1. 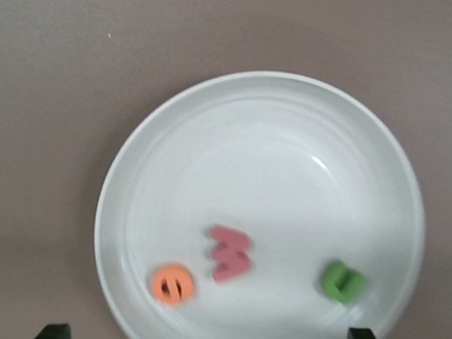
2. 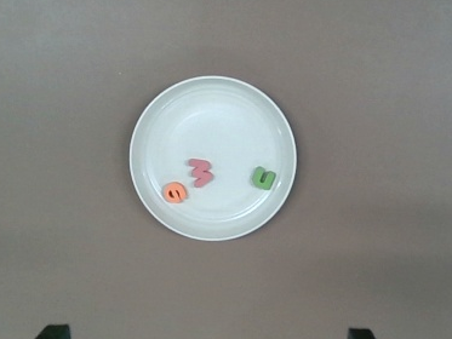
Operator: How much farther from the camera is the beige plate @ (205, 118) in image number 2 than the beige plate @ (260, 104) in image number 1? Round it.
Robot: 28 cm
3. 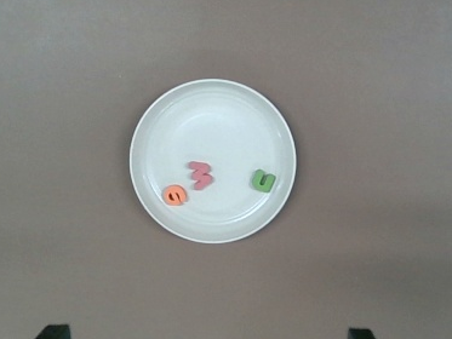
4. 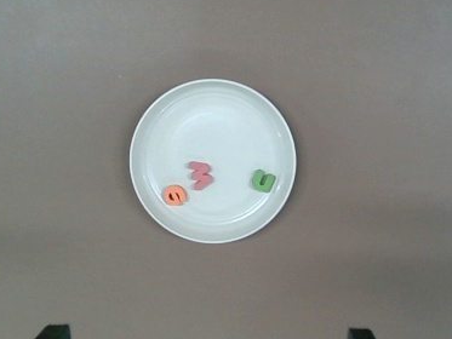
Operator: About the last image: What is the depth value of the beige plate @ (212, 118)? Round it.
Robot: Approx. 57 cm
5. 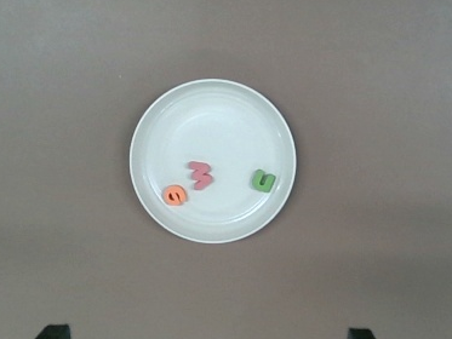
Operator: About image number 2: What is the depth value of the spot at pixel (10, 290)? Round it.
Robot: Approx. 62 cm
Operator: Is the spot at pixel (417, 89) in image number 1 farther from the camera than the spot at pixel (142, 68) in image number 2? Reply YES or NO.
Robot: NO
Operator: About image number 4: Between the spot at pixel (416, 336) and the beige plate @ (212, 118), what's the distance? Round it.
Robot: Approx. 40 cm
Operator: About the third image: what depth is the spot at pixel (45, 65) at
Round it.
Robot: Approx. 57 cm
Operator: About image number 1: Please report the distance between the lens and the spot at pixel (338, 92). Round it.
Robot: Approx. 27 cm
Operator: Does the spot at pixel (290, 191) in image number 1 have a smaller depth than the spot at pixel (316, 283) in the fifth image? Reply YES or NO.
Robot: YES
